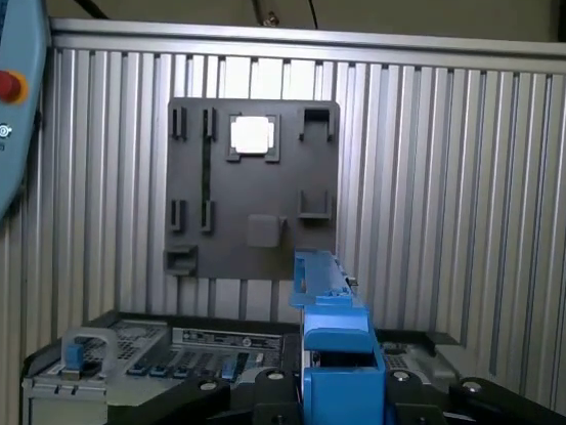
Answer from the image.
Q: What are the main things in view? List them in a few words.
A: Dark panel with holders, white square chip, blue gripper part, computer chassis, ridged metal surface, control pendant
Q: Calculate the distance from the spot at (369, 349) to the spot at (331, 302). Give it in centimetres. No need to be exact.
A: About 2 cm, straight-line.
Q: How far from the spot @ (332, 324) is the spot at (62, 159)? Give it in centimetres. No need to be exact.
A: The distance is about 50 cm.
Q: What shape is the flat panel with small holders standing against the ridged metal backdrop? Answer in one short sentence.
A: It is roughly square with rounded corners.
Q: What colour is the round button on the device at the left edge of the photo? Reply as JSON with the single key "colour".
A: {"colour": "red"}
